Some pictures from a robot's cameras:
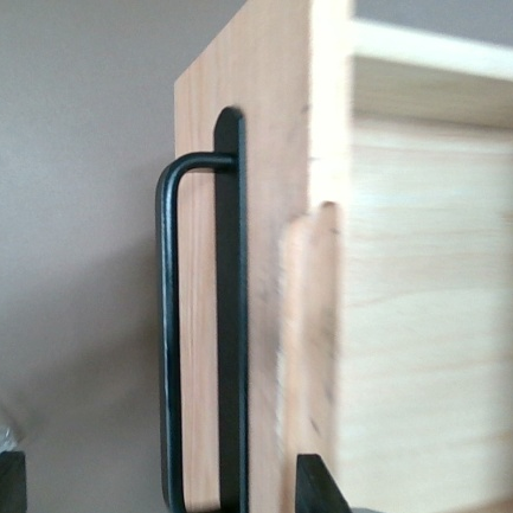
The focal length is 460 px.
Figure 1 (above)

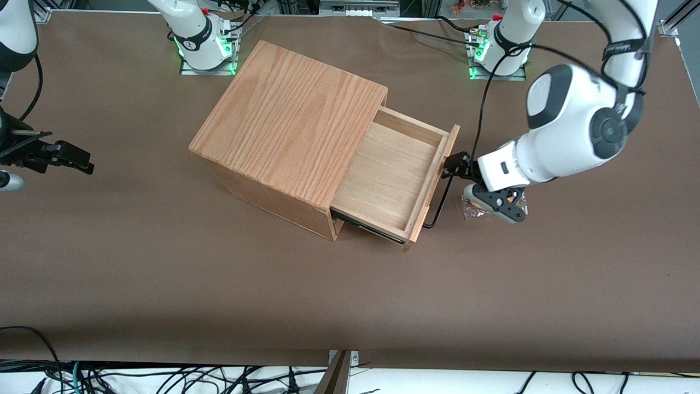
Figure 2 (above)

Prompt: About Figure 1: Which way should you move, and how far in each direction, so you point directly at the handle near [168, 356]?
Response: Right: 0.3 cm and up: 2.2 cm

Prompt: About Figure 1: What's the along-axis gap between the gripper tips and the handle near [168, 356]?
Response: Around 2.5 cm

